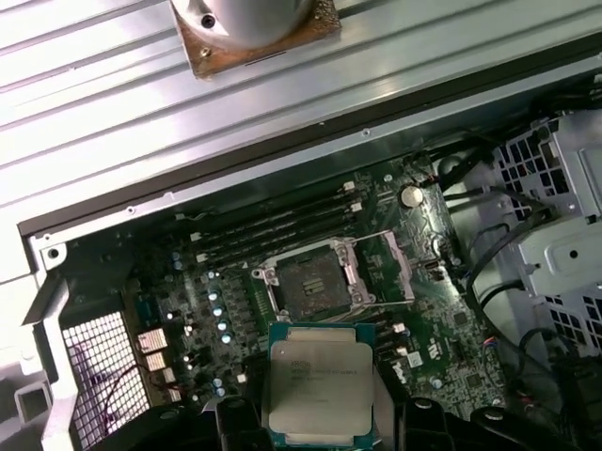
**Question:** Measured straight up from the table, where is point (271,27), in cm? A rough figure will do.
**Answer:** 3

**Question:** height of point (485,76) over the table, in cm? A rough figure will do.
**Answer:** 17

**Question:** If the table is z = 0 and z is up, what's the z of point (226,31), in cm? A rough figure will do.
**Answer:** 3

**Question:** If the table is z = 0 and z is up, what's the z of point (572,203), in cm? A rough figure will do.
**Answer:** 9

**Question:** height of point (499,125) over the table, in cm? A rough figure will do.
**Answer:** 2

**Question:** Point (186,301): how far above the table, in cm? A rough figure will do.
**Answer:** 2

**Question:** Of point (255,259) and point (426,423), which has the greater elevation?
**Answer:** point (426,423)

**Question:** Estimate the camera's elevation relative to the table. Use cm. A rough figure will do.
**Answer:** 37

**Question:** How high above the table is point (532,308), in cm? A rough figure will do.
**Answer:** 0

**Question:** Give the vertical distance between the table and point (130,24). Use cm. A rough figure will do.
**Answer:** 0

